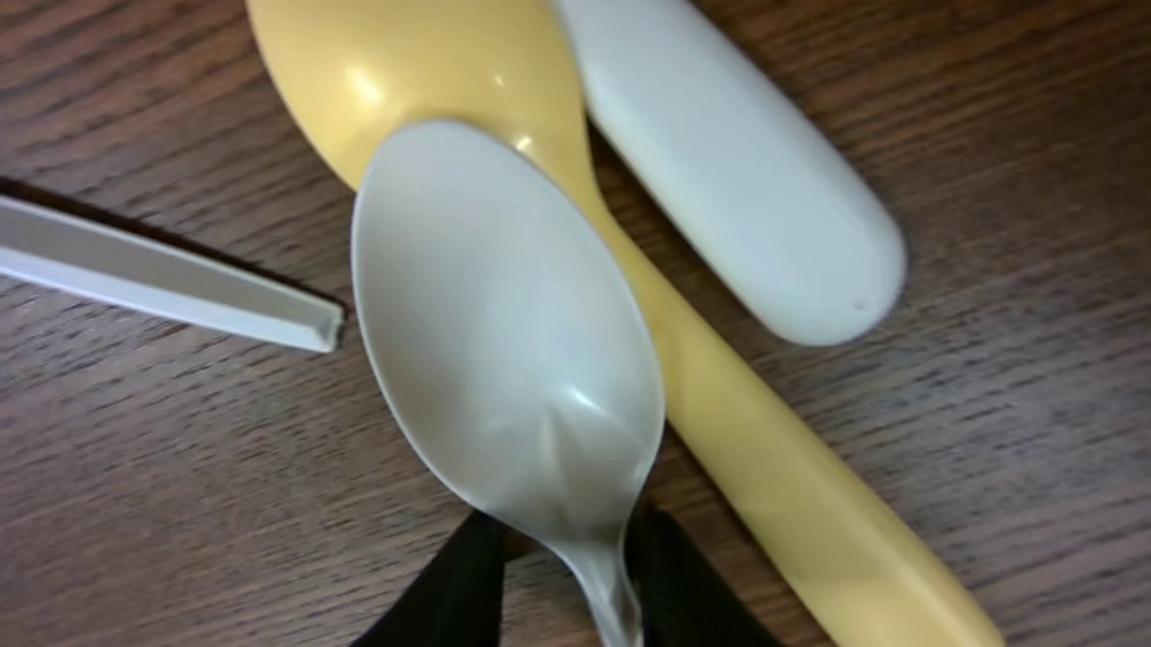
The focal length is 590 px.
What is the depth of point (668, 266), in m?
0.086
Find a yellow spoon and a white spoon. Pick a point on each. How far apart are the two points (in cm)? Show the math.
Yellow spoon: pixel (382, 63), depth ≈ 7.1 cm
White spoon: pixel (509, 342), depth ≈ 8.1 cm
Gap across the image ≈ 3.7 cm
Depth gap = 8.1 - 7.1 = 1.0 cm
Distance = √(gap across the image² + depth gap²) = √(3.7² + 1.0²) = 3.8 cm
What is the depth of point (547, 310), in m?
0.079
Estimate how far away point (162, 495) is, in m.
0.095
